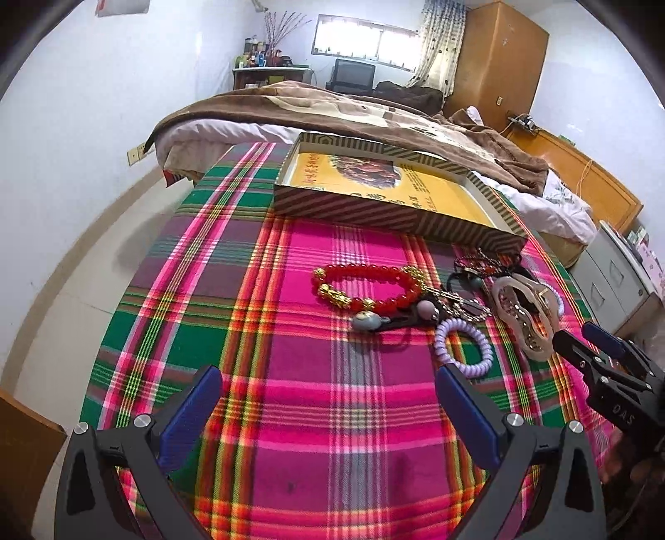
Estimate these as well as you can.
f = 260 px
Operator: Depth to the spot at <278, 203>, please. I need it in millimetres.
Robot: Approx. 243 mm
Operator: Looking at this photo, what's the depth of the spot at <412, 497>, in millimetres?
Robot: Approx. 103 mm
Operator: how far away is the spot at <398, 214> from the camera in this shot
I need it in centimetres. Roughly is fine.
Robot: Approx. 25 cm
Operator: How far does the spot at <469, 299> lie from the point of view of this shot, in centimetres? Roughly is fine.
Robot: Approx. 22 cm
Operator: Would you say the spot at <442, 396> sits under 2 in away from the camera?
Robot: No
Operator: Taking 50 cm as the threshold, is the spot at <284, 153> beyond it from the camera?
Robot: No
